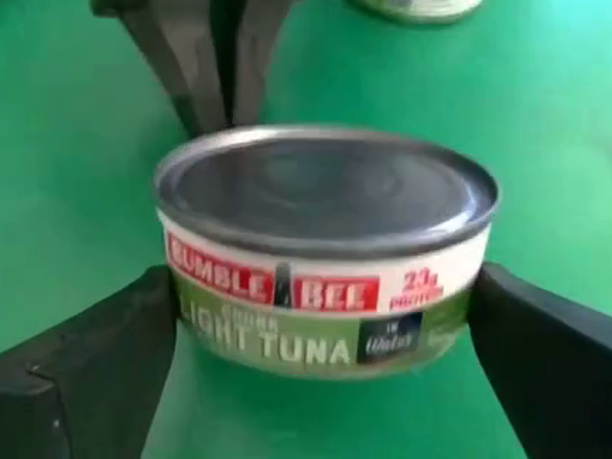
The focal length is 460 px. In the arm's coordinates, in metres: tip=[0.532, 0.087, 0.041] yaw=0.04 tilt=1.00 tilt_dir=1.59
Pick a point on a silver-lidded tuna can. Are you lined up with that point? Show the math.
Silver-lidded tuna can: at (327, 246)
Spot straight below the gripper: (322, 284)
Gap right in the image ≈ -0.002 m
Gap up in the image ≈ -0.007 m (measured in the arm's xy plane; from this camera angle, the point appears above the landing spot)
Image right, in the arm's axes = (cos(yaw), sin(yaw)) = (cos(0.04), sin(0.04)) = (0.999, 0.040)
Image up, in the arm's axes = (-sin(yaw), cos(yaw)) = (-0.040, 0.999)
Move = gap right × image right + gap up × image up = -0.002 × (0.999, 0.040) + (-0.007) × (-0.040, 0.999) = (-0.002, -0.007) m
New position = tip + move = (0.532, 0.087) + (-0.002, -0.007) = (0.530, 0.080) m
Length of the move = √((-0.002)² + (-0.007)²) = 0.007 m
Lined up (within 0.02 m)? 0.007 < 0.02, so yes
